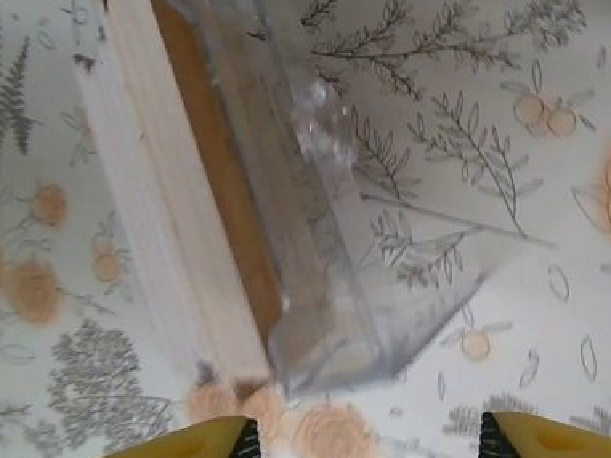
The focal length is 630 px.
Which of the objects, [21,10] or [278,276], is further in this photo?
[21,10]

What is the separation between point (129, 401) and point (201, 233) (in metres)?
0.168

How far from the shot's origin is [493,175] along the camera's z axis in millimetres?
194

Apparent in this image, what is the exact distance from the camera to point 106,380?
0.271 m

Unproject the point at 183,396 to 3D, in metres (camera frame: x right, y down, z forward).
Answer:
(-0.047, 0.066, 0.254)

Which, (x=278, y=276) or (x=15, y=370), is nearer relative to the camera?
(x=278, y=276)

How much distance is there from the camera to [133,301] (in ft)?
0.855

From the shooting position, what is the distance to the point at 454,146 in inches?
7.81

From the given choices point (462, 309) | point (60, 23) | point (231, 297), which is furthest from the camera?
point (60, 23)

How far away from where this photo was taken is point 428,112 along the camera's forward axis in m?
0.201

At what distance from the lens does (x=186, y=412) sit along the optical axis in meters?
0.254

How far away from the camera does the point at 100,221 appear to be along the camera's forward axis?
0.866ft

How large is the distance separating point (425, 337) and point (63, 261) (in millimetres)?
158

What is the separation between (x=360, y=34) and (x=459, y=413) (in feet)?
0.431

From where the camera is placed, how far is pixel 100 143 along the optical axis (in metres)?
0.161

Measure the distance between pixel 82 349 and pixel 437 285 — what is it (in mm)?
157

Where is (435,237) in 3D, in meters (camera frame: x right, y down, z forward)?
(0.043, 0.003, 0.204)

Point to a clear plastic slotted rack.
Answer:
[278, 205]
